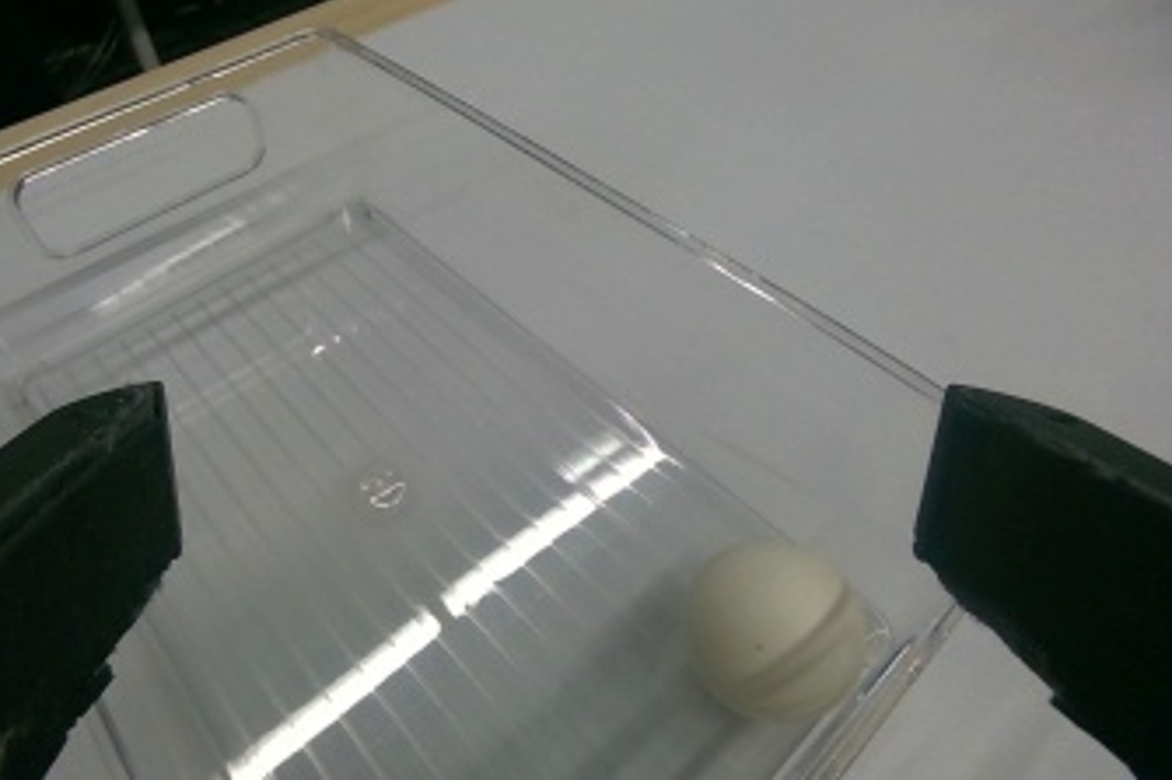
<question>the white ball how wide
a. 0.07 meters
b. 0.13 meters
c. 0.02 meters
d. 0.04 meters</question>
<answer>d</answer>
<question>How far is the tray at 512,403 to the white ball at 774,617?
a. 0.06 meters
b. 0.22 meters
c. 0.11 meters</question>
<answer>c</answer>
<question>Who's farther from the camera here, the white ball or the tray?
a. the white ball
b. the tray</question>
<answer>b</answer>
